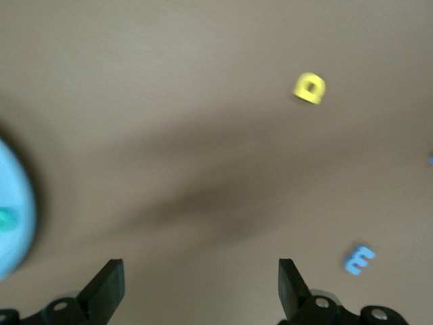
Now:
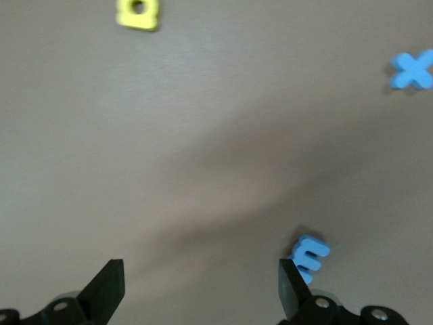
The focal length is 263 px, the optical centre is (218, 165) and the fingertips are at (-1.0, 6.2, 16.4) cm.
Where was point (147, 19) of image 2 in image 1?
[313, 97]
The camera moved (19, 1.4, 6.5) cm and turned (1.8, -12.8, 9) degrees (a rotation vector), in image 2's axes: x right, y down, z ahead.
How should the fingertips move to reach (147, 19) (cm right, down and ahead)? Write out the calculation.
Match in image 1: (313, 97)
Lens distortion: small
Without the rotation = (313, 97) rotated by (-1.8, 12.8, -9) degrees = (372, 78)
Shift in x = 372 - 147 = 225 px
Pixels from centre = 372 - 218 = 154 px
Depth = (focal length * move right - pixels from centre * move ahead) / shift = (263 * 19 - 154 * 6.5) / 225 = (4997 - 1001) / 225 = 3996 / 225 = 17.8 cm
Right of the camera = (x - centre x) * depth / focal length = (147 - 218) * 17.8 / 263 = -4.8 cm
Down from the camera = (y - centre y) * depth / focal length = (19 - 165) * 17.8 / 263 = -9.9 cm
From the fingertips = (right, down, depth) - fingertips = (-4.8, -9.9, 17.8) - (-1.0, 6.2, 16.4) = (-3.8, -16.1, 1.4) cm
Would the fingertips close on that exact spot? no
